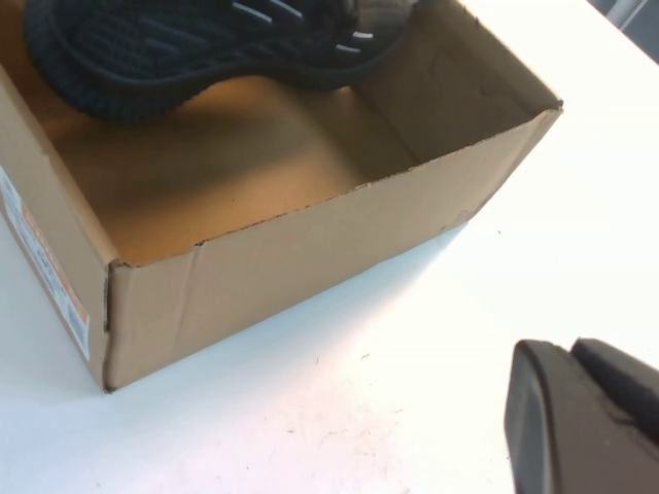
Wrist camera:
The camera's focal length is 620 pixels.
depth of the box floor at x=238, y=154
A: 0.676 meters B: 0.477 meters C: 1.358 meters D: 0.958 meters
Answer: B
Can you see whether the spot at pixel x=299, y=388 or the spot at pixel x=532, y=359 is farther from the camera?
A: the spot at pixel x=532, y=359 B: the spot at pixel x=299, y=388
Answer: B
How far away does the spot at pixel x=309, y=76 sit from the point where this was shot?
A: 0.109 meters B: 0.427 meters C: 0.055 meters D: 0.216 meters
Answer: B
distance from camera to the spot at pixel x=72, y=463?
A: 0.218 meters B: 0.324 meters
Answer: B
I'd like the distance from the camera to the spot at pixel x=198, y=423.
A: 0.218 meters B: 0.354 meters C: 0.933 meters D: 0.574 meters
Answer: B
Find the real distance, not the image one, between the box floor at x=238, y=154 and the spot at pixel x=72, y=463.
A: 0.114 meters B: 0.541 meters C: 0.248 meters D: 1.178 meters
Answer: C
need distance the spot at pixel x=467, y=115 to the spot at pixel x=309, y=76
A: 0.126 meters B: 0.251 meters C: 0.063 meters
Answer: A
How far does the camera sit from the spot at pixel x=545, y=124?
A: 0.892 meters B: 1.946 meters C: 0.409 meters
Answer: C
